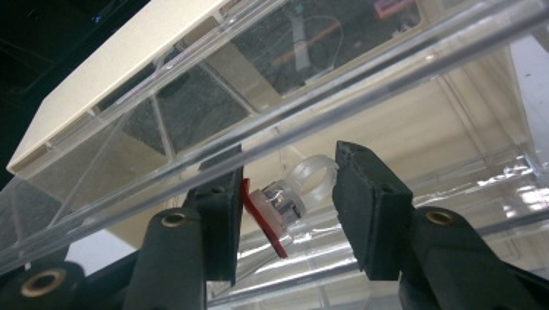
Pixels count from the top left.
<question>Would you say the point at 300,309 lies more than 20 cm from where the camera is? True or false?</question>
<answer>True.</answer>
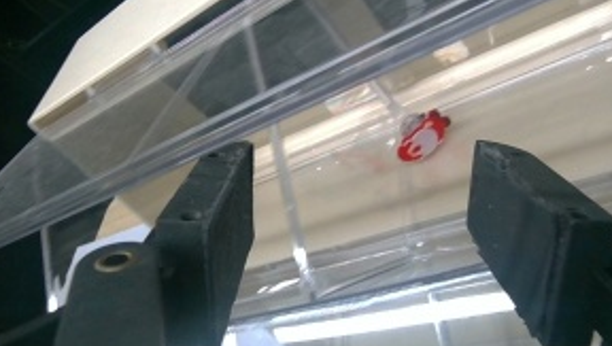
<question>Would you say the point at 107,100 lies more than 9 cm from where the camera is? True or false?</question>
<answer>True.</answer>
